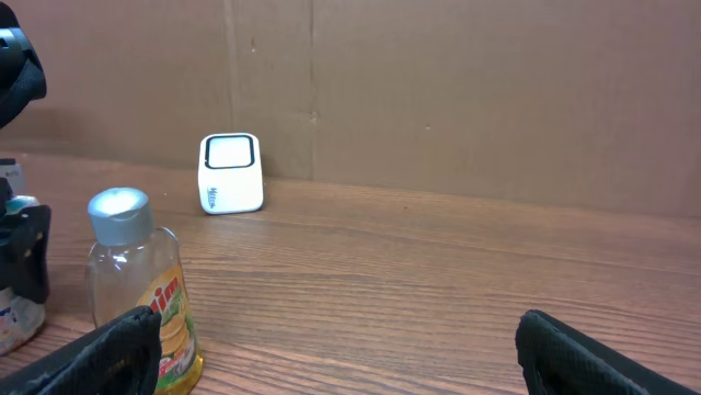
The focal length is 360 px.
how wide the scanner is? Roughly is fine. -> 9 cm
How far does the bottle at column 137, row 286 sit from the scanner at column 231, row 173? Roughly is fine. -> 31 cm
